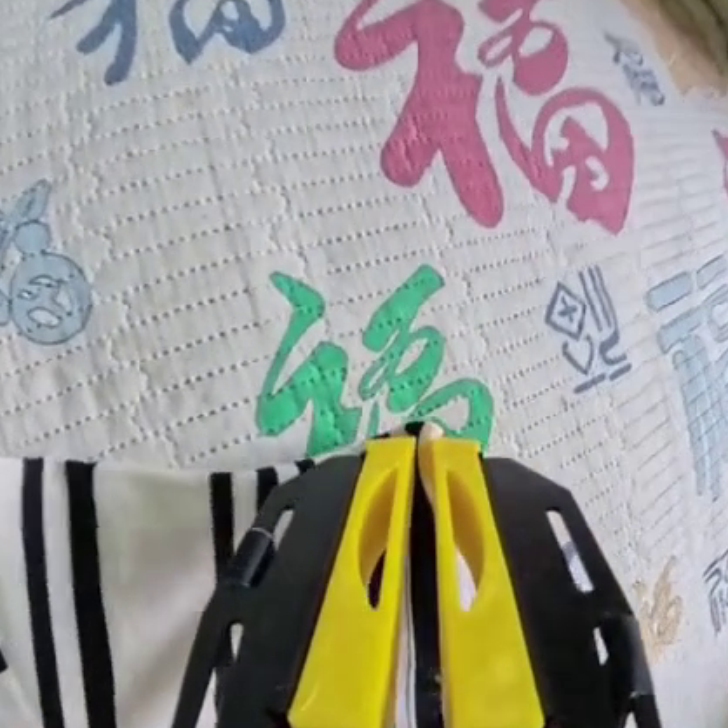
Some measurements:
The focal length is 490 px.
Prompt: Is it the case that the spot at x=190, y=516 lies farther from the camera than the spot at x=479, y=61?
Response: No

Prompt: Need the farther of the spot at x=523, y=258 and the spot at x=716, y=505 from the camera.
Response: Out of the spot at x=523, y=258 and the spot at x=716, y=505, the one further from the camera is the spot at x=716, y=505.

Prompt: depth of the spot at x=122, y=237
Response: Relative to the camera, the spot at x=122, y=237 sits at a depth of 17 cm.

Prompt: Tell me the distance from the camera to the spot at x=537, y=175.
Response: The camera sees the spot at x=537, y=175 at a depth of 24 cm.

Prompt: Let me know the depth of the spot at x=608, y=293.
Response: The range from the camera to the spot at x=608, y=293 is 25 cm.

